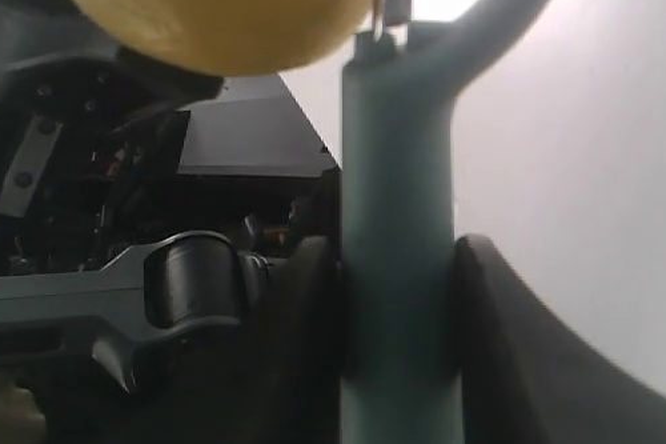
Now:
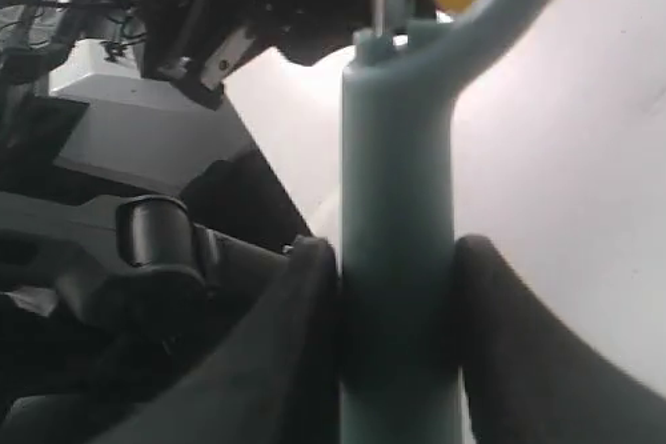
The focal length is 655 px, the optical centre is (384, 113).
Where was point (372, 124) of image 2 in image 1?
moved
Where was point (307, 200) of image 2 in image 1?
hidden
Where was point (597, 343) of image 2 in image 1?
out of view
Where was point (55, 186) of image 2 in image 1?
[188, 193]
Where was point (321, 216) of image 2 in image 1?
hidden
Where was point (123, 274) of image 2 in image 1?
[150, 339]
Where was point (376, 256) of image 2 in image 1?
moved
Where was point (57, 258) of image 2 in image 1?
[85, 335]
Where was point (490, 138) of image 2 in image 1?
[528, 90]
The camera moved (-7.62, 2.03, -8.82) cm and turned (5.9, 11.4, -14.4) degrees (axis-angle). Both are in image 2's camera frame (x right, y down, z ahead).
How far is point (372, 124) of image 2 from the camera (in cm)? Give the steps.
Match in image 1: it moved, so can't triangulate
Estimated depth ≈ 10.2 cm
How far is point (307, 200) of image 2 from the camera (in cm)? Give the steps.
Match in image 1: hidden, so can't triangulate
Estimated depth ≈ 64.4 cm
